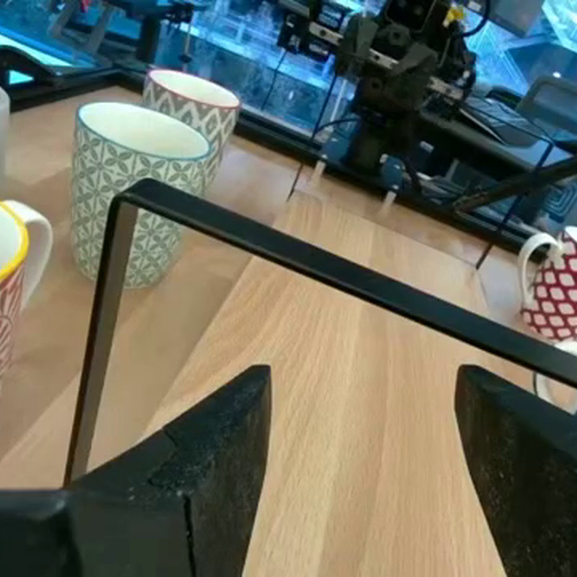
Q: From the hand camera, give the patterned mug near column 183, row 95's vertical offset from the gripper centerline.
Options: down: 6.4 centimetres | up: 6.4 centimetres
A: up: 6.4 centimetres
Q: Tell me the along-axis distance from the gripper's tips to the patterned mug near column 183, row 95.
Options: 22.0 centimetres | 33.5 centimetres | 51.1 centimetres
A: 33.5 centimetres
Q: How far sideways must you move the gripper to be aligned with the patterned mug near column 183, row 95?
Options: left: 11.3 centimetres | right: 11.3 centimetres
A: left: 11.3 centimetres
